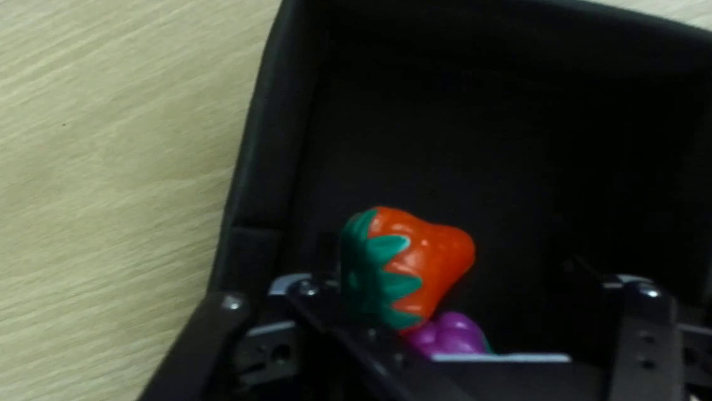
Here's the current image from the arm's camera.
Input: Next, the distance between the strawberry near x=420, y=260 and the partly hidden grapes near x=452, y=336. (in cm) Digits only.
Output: 2.5
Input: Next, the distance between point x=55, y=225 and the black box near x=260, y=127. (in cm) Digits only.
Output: 12.9
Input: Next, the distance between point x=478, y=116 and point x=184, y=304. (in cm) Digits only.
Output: 14.7
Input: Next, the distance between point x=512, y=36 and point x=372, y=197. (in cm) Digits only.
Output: 8.0
